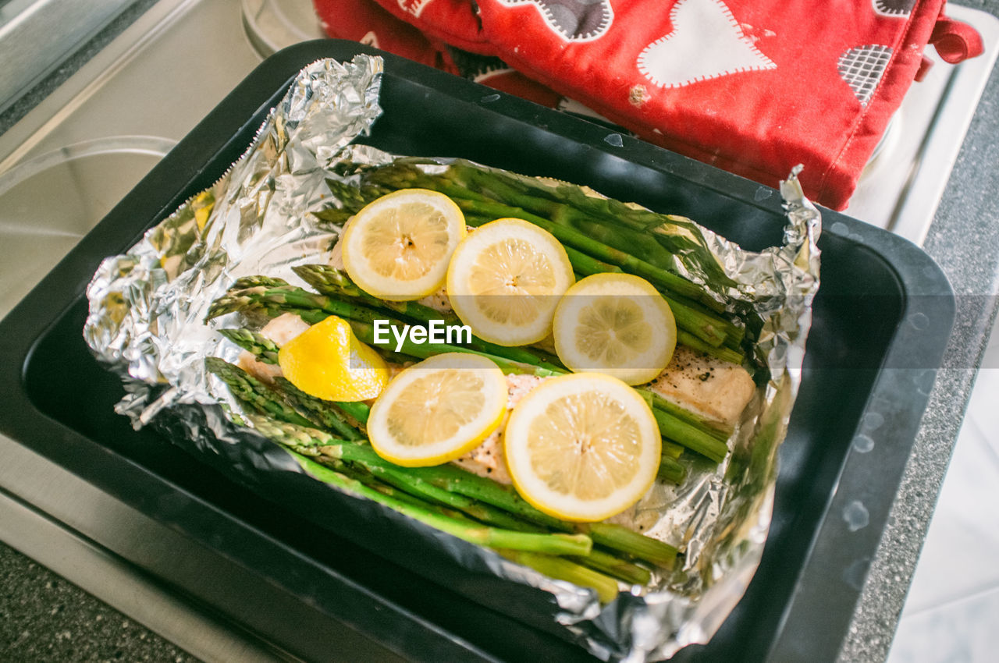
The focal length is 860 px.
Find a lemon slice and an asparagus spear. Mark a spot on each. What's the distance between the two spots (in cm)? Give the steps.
Lemon slice: at (581, 448), depth ≈ 34.8 cm
Asparagus spear: at (450, 522), depth ≈ 34.5 cm
Offset in the image plane ≈ 6.1 cm
Depth offset = 34.8 - 34.5 = 0.3 cm
Total distance = √(offset in the image plane² + depth offset²) = √(6.1² + 0.3²) = 6.1 cm
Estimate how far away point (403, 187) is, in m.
0.43
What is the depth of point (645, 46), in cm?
41.1
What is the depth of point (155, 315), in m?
0.38
